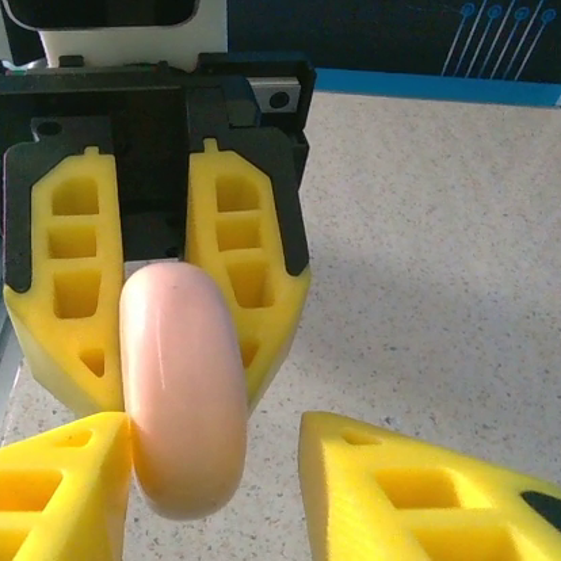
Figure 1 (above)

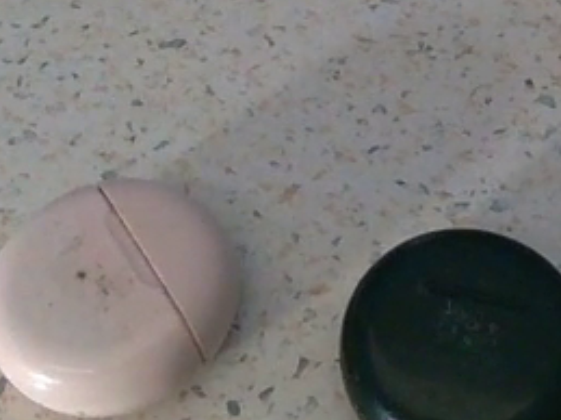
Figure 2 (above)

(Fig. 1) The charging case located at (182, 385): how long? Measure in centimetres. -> ~5 centimetres.
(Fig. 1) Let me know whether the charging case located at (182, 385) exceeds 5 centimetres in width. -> No.
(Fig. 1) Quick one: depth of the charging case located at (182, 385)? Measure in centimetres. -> ~9 centimetres.
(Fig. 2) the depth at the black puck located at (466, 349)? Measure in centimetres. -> ~16 centimetres.
